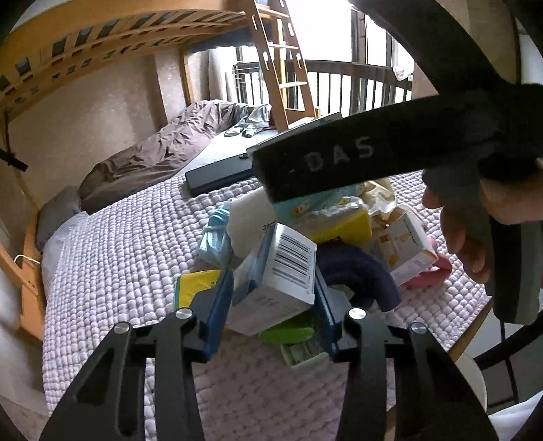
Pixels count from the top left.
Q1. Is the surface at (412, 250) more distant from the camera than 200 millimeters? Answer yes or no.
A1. No.

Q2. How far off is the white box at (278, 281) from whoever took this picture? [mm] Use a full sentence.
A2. In this image, the depth of the white box at (278, 281) is roughly 91 millimeters.

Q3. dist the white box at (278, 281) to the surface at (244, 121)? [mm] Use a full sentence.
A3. The straight-line distance between the white box at (278, 281) and the surface at (244, 121) is 1920 millimeters.

